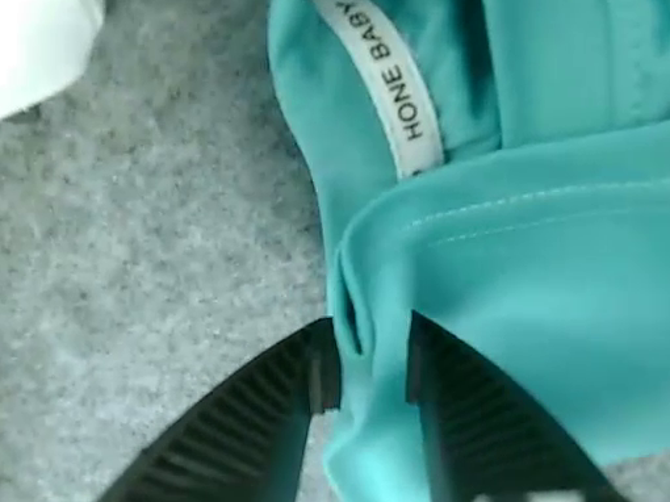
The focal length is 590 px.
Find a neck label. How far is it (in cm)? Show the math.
Position in the image: (397, 83)
Endpoints: (362, 77), (410, 53)
Apparent span = sqrt((410 - 362)^2 + (77 - 53)^2) = 54 px
True span: about 1.1 cm
Distance from the camera = focal length * true span / apparent span = 590 * 1.1 / 54 = 12.0 cm
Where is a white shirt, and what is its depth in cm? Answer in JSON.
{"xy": [9, 12], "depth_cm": 9.3}
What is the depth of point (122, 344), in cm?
15.4
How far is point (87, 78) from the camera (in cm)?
12.9
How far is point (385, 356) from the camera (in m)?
0.130
